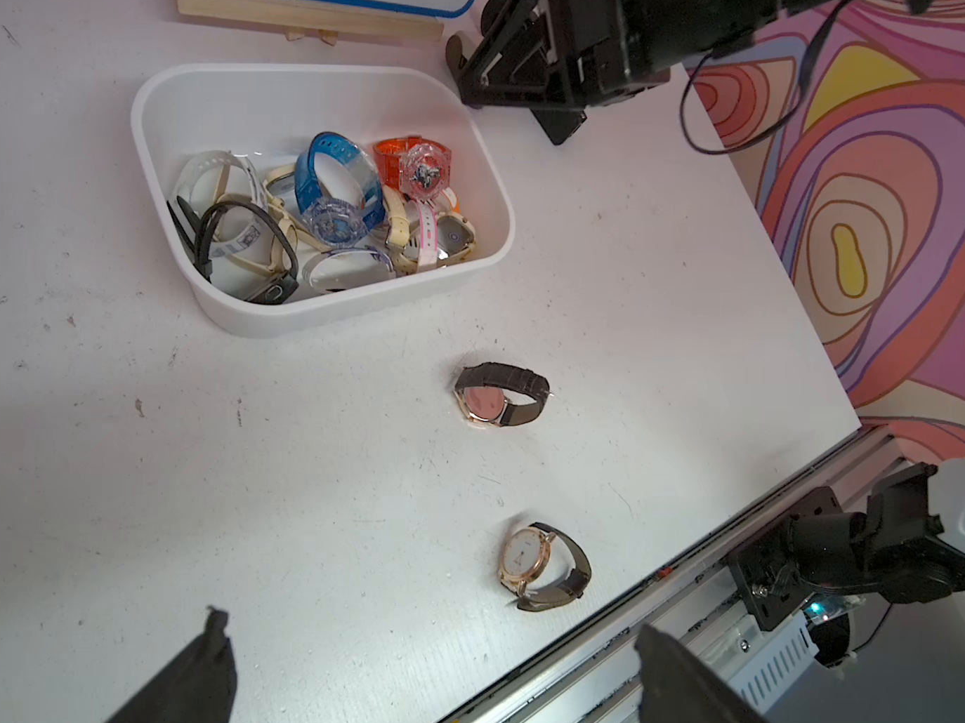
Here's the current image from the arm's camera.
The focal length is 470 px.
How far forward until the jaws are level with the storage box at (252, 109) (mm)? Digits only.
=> 323
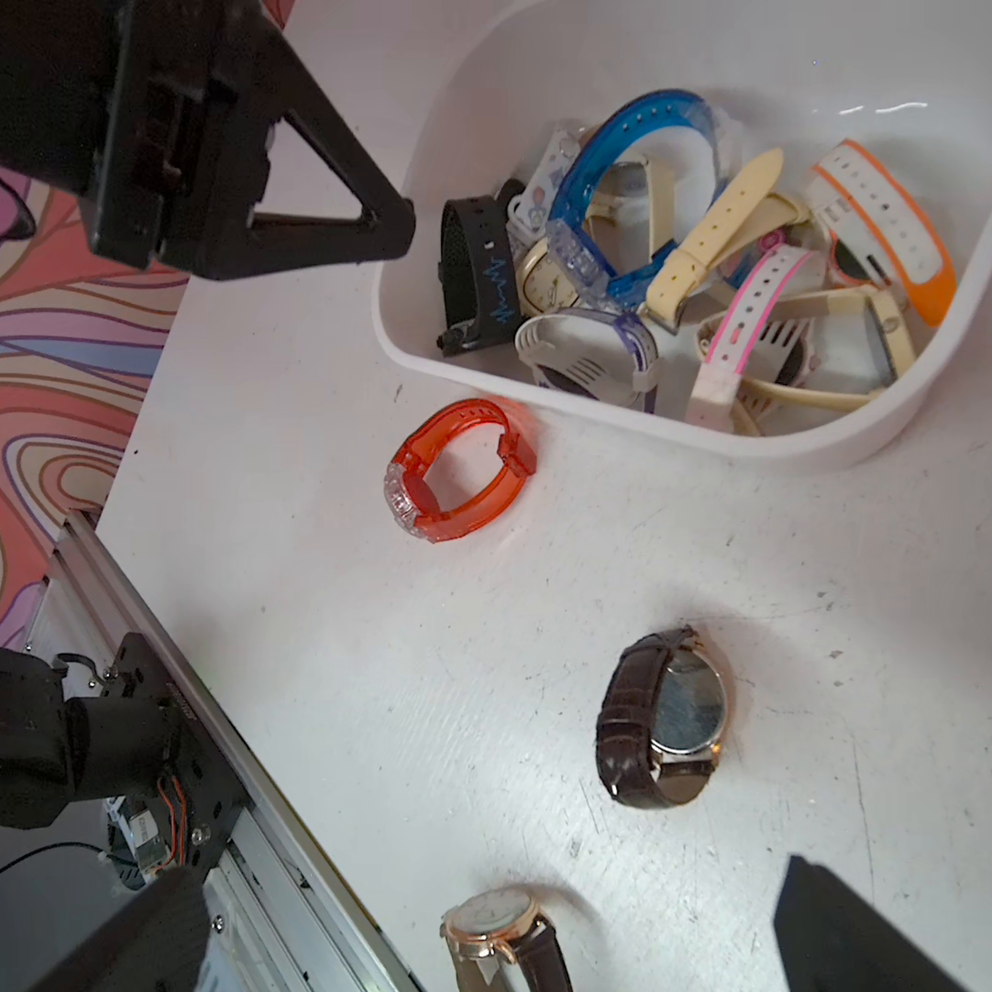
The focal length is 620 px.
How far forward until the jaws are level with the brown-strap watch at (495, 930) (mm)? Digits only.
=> 93
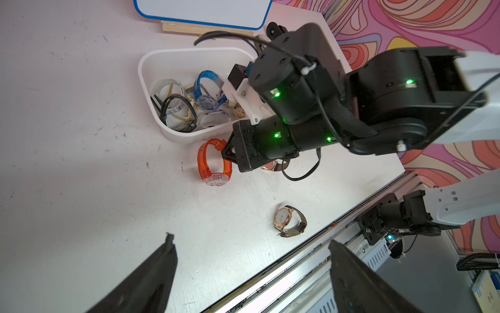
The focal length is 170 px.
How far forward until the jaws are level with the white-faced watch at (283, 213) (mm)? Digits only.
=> 200
